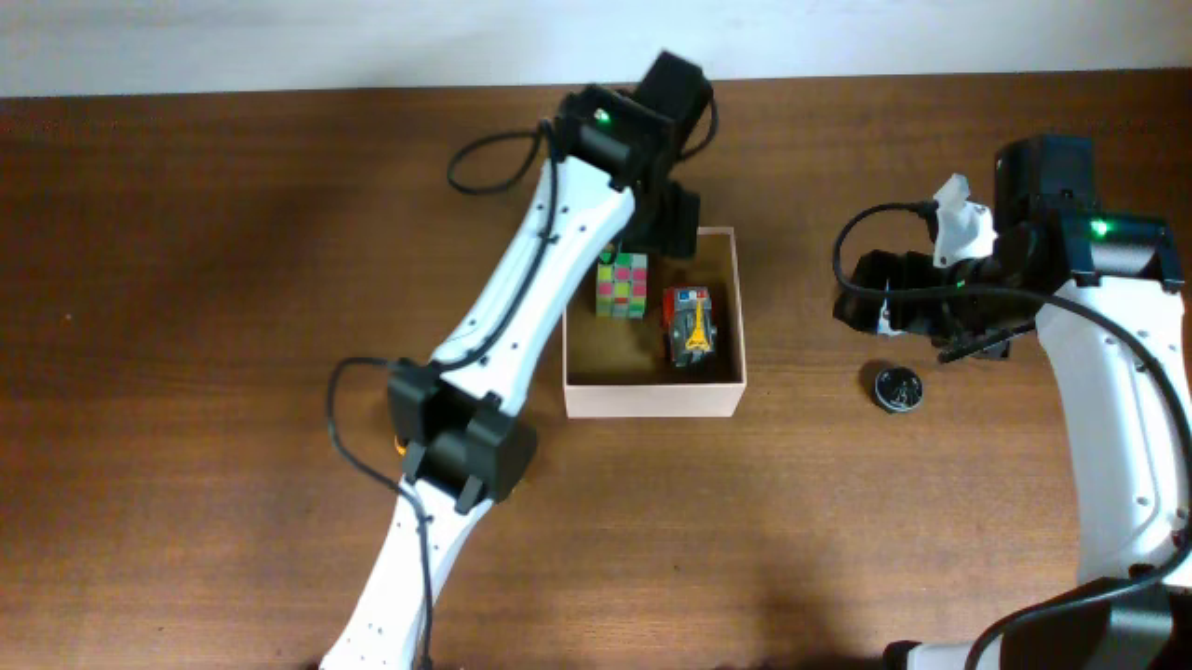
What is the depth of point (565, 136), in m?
0.59
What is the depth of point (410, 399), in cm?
56.7
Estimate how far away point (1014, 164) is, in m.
0.61
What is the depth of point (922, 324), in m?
0.67
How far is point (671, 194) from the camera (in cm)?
77.0
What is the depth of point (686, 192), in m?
0.80
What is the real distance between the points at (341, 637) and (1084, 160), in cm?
64.9
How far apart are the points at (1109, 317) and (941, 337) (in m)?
0.20
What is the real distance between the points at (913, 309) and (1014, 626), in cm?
26.3
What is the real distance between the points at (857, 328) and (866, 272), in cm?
4.6
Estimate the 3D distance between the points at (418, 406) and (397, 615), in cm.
19.1
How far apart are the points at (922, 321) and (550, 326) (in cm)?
30.1
